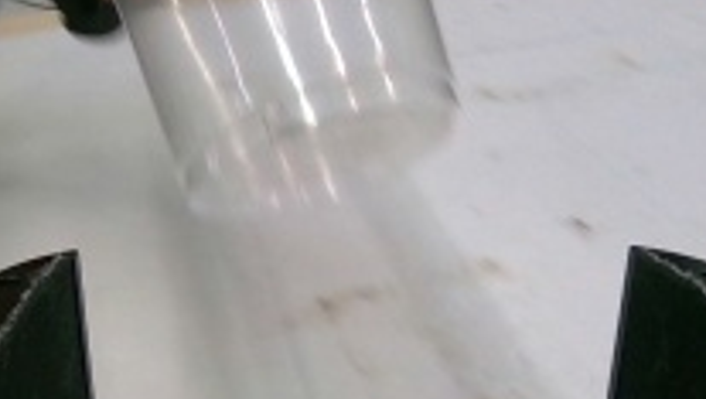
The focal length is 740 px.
Input: What's the distance from my viewpoint to pixel (121, 138)?
Output: 371 millimetres
Input: Work out whether pixel (76, 376) or pixel (479, 223) is the more distant one.
Output: pixel (479, 223)
Input: For this photo, is pixel (561, 274) or pixel (625, 148) closer to the camera?
Output: pixel (561, 274)
Input: Judging from the image, how far is pixel (557, 332) from pixel (561, 274)?
Output: 33 millimetres
Input: Depth estimate for pixel (608, 267), please.
Output: 301 millimetres
Input: What's the z-distance of pixel (557, 332) from the camera?
Output: 269 millimetres
Input: how far is it pixel (479, 223) to pixel (625, 148)
Output: 102 millimetres
